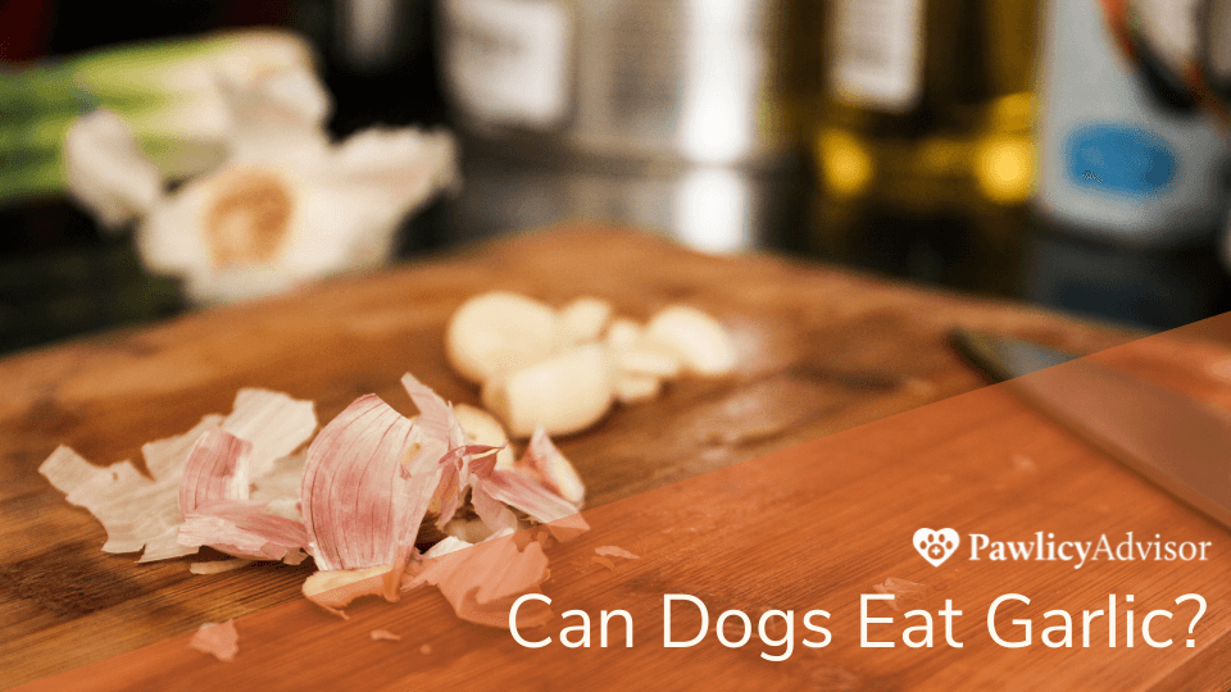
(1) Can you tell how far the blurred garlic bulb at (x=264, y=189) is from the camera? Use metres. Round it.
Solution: It's roughly 0.39 m from the lens.
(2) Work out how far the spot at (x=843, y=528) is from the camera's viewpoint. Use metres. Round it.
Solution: 0.28 m or so.
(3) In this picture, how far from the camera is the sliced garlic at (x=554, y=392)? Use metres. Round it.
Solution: It's about 0.30 m away.
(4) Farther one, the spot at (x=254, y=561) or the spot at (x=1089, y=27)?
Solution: The spot at (x=1089, y=27) is further away.
